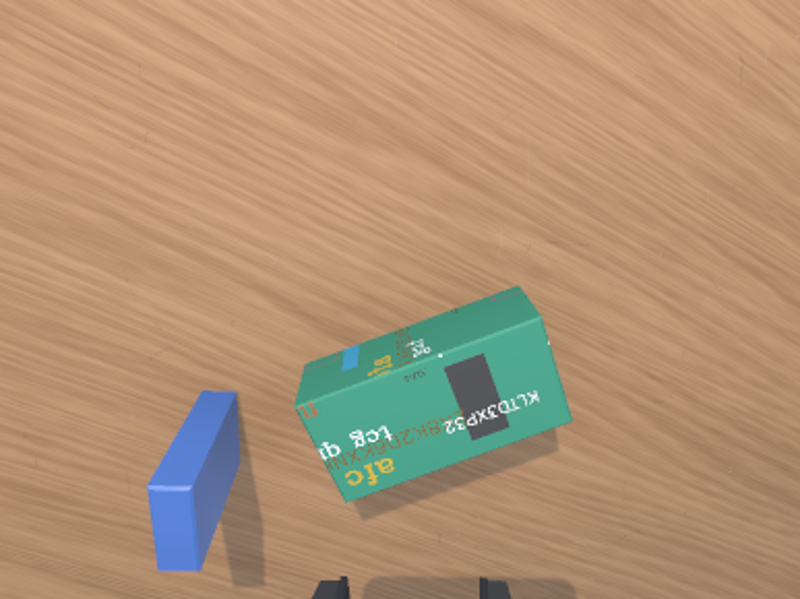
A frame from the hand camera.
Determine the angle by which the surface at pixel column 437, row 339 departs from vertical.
0 degrees

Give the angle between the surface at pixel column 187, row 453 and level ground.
90 degrees

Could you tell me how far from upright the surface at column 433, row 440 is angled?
90 degrees

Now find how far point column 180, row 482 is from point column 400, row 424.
7 cm

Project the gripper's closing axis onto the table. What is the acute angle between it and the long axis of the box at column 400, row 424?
19 degrees

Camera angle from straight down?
19 degrees

